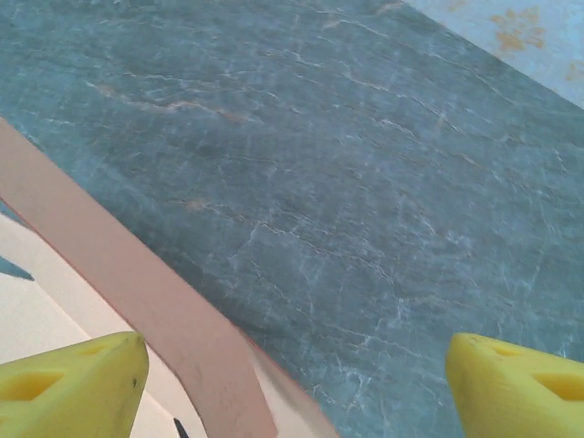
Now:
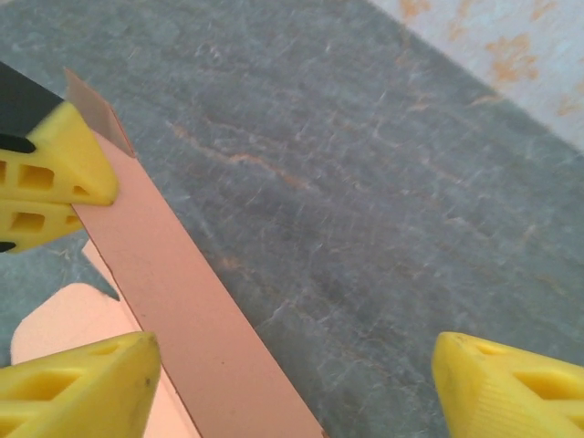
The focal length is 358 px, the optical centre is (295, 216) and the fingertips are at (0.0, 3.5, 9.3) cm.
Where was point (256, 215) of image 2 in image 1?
[210, 156]
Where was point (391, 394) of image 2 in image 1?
[361, 271]
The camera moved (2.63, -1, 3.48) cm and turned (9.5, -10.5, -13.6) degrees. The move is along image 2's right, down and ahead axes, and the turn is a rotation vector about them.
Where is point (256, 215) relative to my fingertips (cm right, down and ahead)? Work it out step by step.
In image 1: (210, 156)
Lens distortion: small
With the camera's turn undone = (210, 156) rotated by (-9.5, 10.5, 13.6) degrees = (286, 206)
Shift in x = 286 - 256 = 30 px
Pixels from centre = 286 - 295 = -9 px
Depth = (focal length * move right - pixels from centre * move ahead) / shift = (358 * 2.63 - (-9) * 3.48) / 30 = (941.54 - (-31.32)) / 30 = 972.86 / 30 = 32.4 cm
Right of the camera = (x - centre x) * depth / focal length = (256 - 295) * 32.4 / 358 = -3.5 cm
Down from the camera = (y - centre y) * depth / focal length = (215 - 216) * 32.4 / 358 = -0.1 cm
Offset = (right, down, depth) - fingertips = (-3.5, -0.1, 32.4) - (0.0, 3.5, 9.3) = (-3.5, -3.6, 23.1) cm
Would the fingertips close on that exact spot? no
